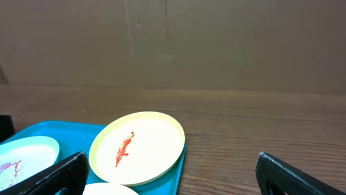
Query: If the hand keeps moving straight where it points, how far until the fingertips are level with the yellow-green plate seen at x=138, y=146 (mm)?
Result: Roughly 221 millimetres
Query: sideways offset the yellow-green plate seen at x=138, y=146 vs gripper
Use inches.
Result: 2.8 inches to the left
